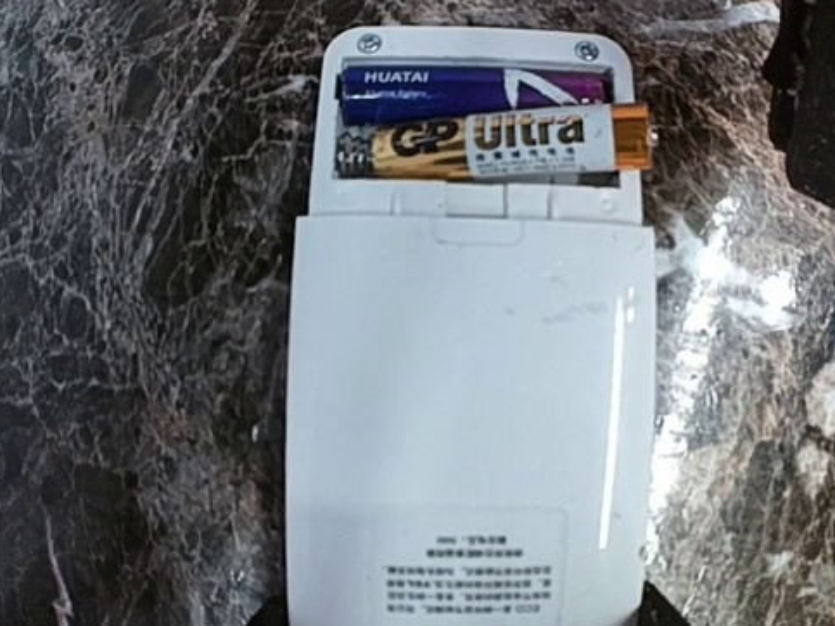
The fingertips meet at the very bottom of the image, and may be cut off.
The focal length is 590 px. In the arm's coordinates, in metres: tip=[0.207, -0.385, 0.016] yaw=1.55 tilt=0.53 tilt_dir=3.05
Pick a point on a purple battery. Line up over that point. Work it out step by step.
Purple battery: pixel (382, 95)
Where the gripper would land: (461, 621)
Offset right in the image ~ -0.011 m
Offset up in the image ~ 0.087 m
Image right, in the arm's axes = (cos(yaw), sin(yaw)) = (cos(1.55), sin(1.55)) = (0.021, 1.000)
Image up, in the arm's axes = (-sin(yaw), cos(yaw)) = (-1.000, 0.021)
Move = offset right * image right + offset up * image up = -0.011 * (0.021, 1.000) + 0.087 * (-1.000, 0.021) = (-0.087, -0.009) m
Target = tip + move = (0.207, -0.385) + (-0.087, -0.009) = (0.120, -0.394) m
Distance to move = sqrt((-0.087)**2 + (-0.009)**2) = 0.087 m
Lined up before moving (within 0.02 m)? 0.087 >= 0.02, so no
